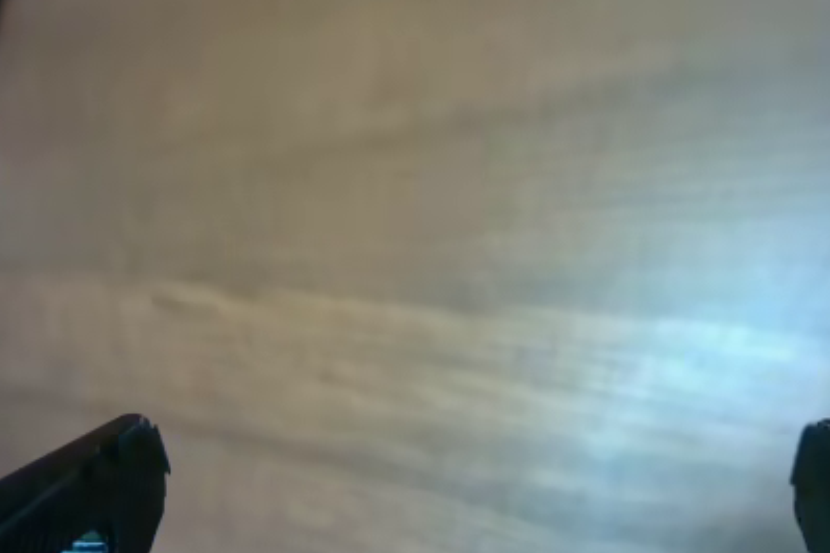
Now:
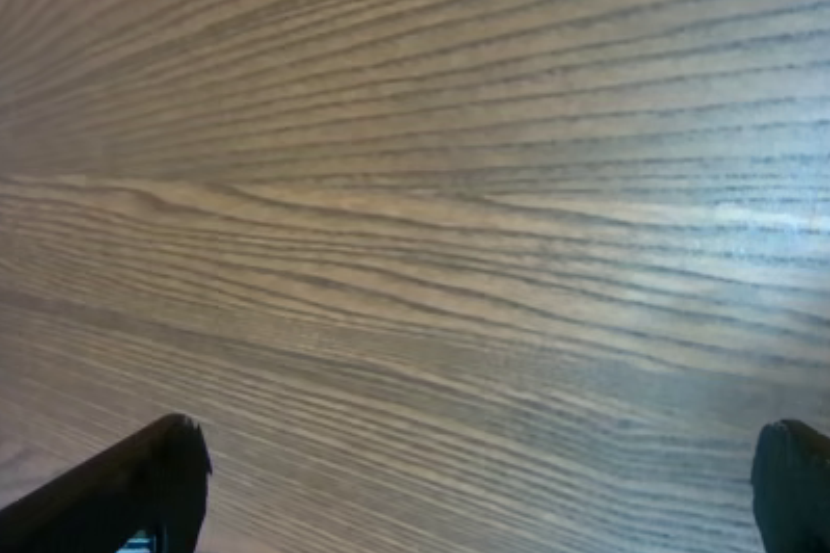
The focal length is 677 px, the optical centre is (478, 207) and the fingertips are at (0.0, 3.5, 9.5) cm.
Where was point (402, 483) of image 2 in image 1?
out of view
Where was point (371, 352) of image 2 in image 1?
[366, 438]
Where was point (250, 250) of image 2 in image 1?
[261, 348]
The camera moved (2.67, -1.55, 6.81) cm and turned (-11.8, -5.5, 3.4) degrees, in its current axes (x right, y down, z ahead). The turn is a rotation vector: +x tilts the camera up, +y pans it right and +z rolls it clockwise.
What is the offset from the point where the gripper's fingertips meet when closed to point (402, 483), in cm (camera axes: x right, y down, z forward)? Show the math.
Match in image 1: out of view, so can't triangulate
Depth by eye ~ 26.7 cm
Right of the camera = (x - centre x) * depth / focal length = (402 - 478) * 26.7 / 677 = -3.0 cm
Down from the camera = (y - centre y) * depth / focal length = (483 - 207) * 26.7 / 677 = 10.9 cm
Offset = (right, down, depth) - fingertips = (-3.0, 10.9, 26.7) - (0.0, 3.5, 9.5) = (-3.0, 7.4, 17.2) cm
Between the fingers? no
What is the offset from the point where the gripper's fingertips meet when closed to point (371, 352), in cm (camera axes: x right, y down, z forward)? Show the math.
Match in image 1: (366, 438)
Lens distortion: small
With the camera's turn undone = (366, 438) rotated by (11.8, 5.5, -3.4) degrees = (445, 293)
Shift in x = 445 - 371 = 74 px
Pixels from centre = 445 - 478 = -33 px
Depth = (focal length * move right - pixels from centre * move ahead) / shift = (677 * 2.67 - (-33) * 6.81) / 74 = (1807.59 - (-224.73)) / 74 = 2032.32 / 74 = 27.5 cm
Right of the camera = (x - centre x) * depth / focal length = (371 - 478) * 27.5 / 677 = -4.3 cm
Down from the camera = (y - centre y) * depth / focal length = (352 - 207) * 27.5 / 677 = 5.9 cm
Offset = (right, down, depth) - fingertips = (-4.3, 5.9, 27.5) - (0.0, 3.5, 9.5) = (-4.3, 2.4, 18.0) cm
Between the fingers? no
